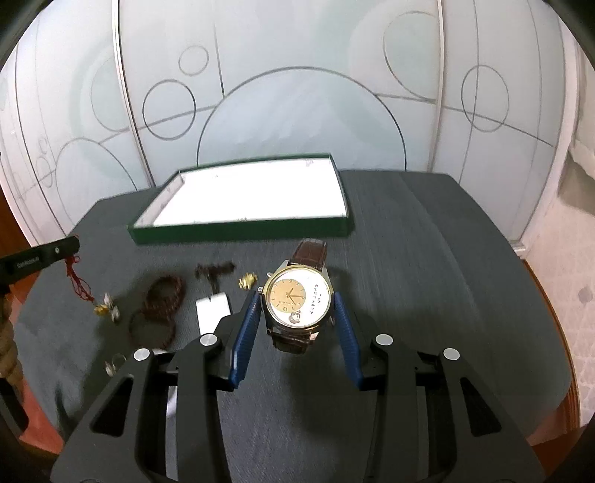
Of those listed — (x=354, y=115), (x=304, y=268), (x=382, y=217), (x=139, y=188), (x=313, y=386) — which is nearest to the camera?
(x=304, y=268)

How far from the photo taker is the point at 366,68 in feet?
1.140

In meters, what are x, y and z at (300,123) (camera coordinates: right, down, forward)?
(0.003, -0.243, 0.436)

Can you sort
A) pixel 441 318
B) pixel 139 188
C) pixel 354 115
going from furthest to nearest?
pixel 139 188 → pixel 354 115 → pixel 441 318

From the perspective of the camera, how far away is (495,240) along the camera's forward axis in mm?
265

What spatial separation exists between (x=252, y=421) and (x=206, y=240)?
233mm

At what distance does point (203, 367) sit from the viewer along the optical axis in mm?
61

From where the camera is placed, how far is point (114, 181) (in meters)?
0.511

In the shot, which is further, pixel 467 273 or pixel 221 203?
pixel 221 203

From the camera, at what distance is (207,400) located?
0.161 feet

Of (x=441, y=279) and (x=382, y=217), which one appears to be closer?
(x=441, y=279)

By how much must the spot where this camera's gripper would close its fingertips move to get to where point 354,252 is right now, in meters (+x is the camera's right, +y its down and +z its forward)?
(0.066, -0.022, 0.140)

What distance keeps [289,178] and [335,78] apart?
0.750 ft

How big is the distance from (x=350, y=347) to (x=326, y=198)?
302 mm

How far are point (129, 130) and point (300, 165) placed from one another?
1.501 ft

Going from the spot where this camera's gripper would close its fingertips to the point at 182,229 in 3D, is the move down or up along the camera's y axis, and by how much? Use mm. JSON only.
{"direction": "up", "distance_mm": 51}

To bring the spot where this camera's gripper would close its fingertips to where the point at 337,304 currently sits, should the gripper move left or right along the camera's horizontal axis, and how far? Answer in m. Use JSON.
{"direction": "right", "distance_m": 0.018}

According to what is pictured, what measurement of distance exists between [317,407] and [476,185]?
704 millimetres

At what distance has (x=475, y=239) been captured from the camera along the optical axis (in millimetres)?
270

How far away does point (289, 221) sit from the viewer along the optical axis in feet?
0.896

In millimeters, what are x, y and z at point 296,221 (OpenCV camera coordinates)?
(-3, -22, 273)

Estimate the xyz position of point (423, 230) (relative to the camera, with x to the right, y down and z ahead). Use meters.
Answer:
(0.176, -0.013, 0.291)

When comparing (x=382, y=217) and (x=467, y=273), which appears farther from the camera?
(x=382, y=217)

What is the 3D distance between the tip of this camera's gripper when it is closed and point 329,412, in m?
0.099

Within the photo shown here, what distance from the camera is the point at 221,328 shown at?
85 mm

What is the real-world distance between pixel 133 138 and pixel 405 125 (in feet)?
2.166

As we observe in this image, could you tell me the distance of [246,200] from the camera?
1.222 ft
